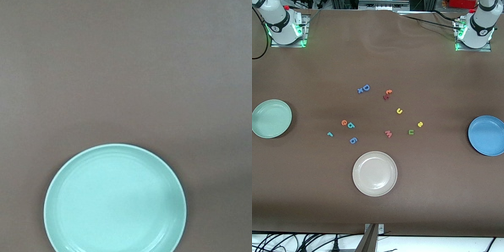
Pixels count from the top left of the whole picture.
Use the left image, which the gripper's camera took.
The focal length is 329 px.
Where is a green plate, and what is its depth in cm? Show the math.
Position in the image: (115, 212)
Endpoints: (43, 212), (186, 212)
Apparent size = 186 - 43 = 143 px
True size ≈ 19.9 cm
Distance from the camera = focal length × true size / apparent size = 329 × 19.9 / 143 = 45.8 cm
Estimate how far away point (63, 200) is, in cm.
47.0
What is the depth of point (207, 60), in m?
0.445
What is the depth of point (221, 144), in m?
0.461
